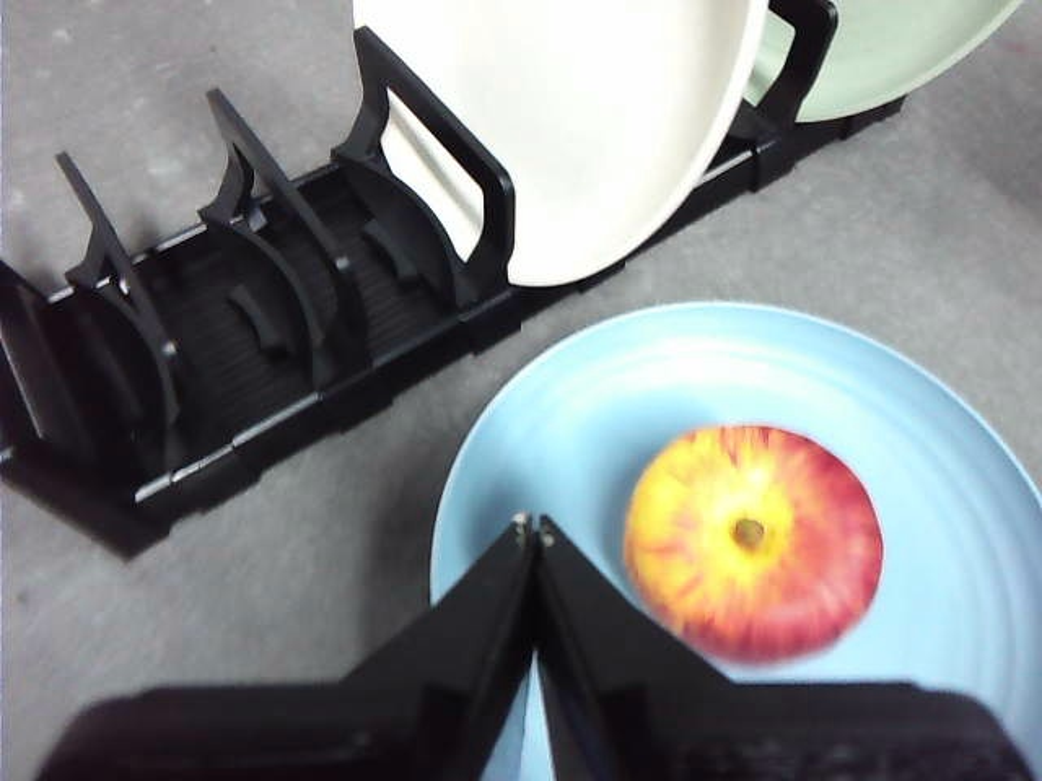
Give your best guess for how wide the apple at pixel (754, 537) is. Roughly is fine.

76 mm

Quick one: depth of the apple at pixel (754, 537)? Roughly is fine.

219 mm

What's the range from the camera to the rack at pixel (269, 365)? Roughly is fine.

289 mm

